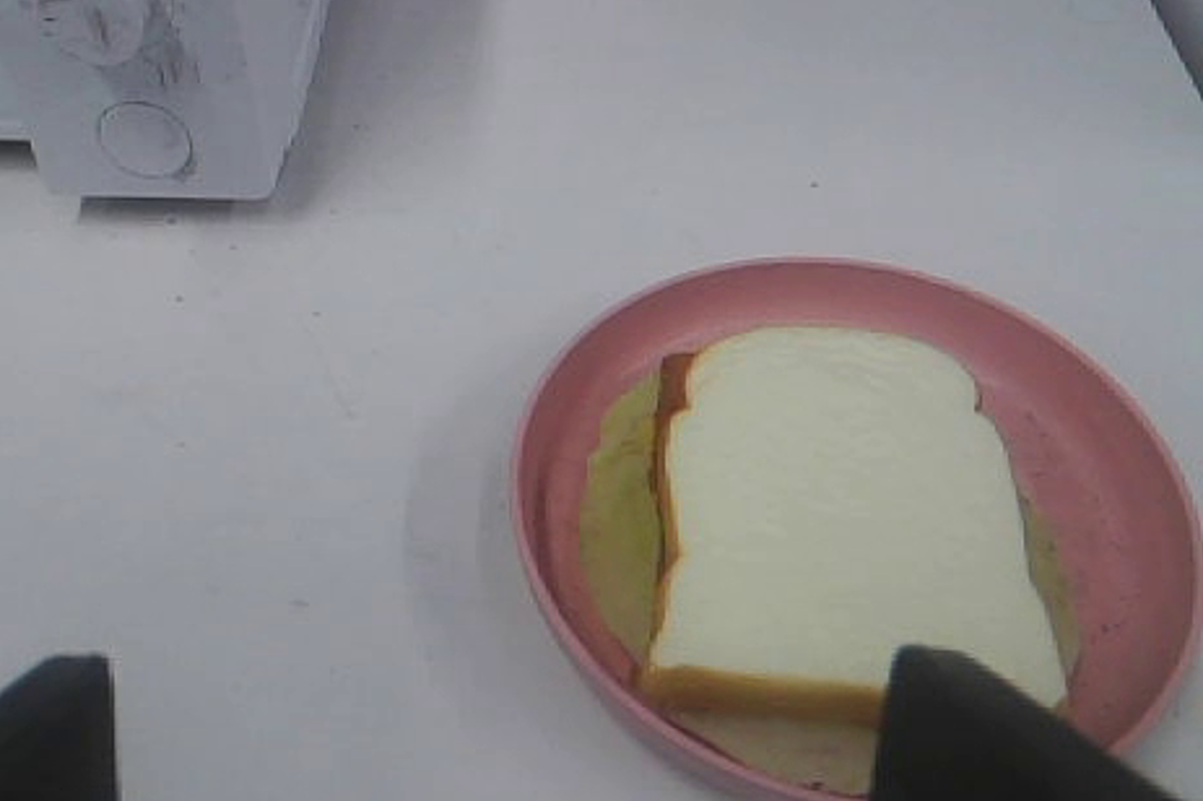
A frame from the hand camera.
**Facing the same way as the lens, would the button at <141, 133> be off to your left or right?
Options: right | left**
left

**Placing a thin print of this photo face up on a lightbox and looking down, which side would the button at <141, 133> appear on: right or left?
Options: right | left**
left

